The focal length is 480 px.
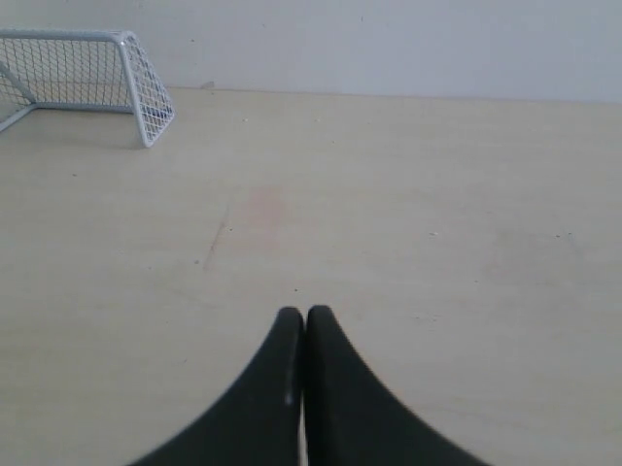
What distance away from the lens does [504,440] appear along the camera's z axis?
10.87 inches

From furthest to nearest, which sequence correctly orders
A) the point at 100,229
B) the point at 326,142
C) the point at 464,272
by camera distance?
1. the point at 326,142
2. the point at 100,229
3. the point at 464,272

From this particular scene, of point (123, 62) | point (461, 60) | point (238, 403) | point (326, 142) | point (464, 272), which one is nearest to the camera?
point (238, 403)

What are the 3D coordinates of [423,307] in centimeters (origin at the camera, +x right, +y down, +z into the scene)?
(8.5, 7.0, 35.8)

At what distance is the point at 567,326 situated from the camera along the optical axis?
343 mm

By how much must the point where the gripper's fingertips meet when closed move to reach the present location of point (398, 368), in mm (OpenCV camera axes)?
(59, 70, 195)

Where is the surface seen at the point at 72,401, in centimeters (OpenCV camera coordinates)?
(-14.6, 11.6, 29.7)

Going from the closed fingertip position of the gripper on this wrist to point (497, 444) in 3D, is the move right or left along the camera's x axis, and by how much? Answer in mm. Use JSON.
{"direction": "right", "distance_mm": 107}

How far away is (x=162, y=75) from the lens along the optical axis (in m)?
0.69

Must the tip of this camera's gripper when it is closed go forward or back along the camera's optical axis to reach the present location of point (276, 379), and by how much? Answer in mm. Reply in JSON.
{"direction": "back", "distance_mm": 38}

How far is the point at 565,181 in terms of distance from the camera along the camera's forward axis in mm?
497

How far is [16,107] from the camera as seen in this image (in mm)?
639

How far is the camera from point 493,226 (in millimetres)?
436

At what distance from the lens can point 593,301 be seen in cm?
36.2

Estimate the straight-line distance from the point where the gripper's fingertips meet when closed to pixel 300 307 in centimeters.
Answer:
24.0

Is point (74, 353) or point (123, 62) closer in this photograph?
point (74, 353)

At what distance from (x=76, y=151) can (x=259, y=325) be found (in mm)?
344

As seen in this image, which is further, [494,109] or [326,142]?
[494,109]

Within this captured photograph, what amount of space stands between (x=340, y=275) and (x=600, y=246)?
8.90 inches

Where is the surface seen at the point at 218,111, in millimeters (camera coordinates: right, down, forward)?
(-121, -136, 637)

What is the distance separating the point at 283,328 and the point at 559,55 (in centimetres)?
64.4

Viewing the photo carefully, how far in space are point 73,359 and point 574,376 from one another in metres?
0.33

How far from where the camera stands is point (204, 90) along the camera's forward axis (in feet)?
2.28

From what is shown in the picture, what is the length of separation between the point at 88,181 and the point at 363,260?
30.1 cm

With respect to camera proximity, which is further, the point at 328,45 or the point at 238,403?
the point at 328,45

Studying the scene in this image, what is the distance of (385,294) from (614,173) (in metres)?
0.32

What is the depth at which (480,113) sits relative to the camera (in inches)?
24.71
